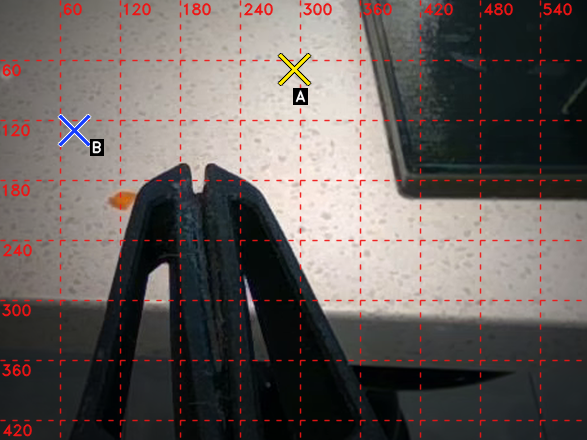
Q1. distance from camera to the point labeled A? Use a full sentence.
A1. The camera is separated from the point labeled A by 435 mm.

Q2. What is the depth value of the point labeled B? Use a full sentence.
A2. From the look of it, the point labeled B is 387 mm from the camera.

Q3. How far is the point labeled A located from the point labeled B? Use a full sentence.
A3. The vector from the point labeled A to the point labeled B has a length of 118 mm.

